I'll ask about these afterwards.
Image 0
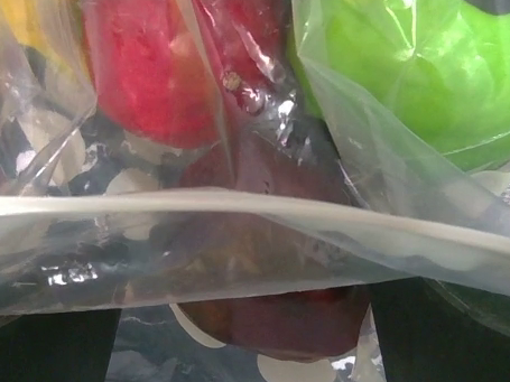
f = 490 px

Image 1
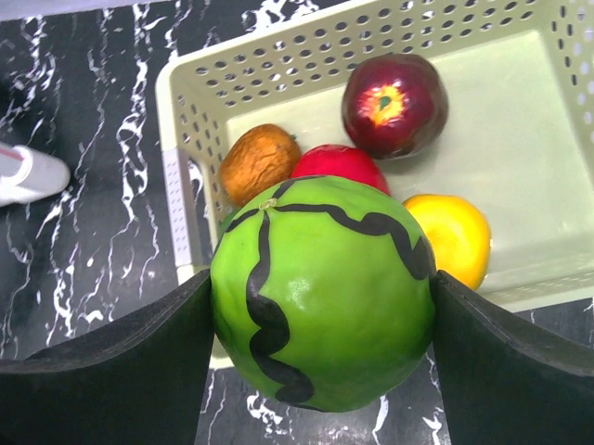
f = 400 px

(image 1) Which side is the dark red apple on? right
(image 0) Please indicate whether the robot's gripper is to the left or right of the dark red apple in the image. right
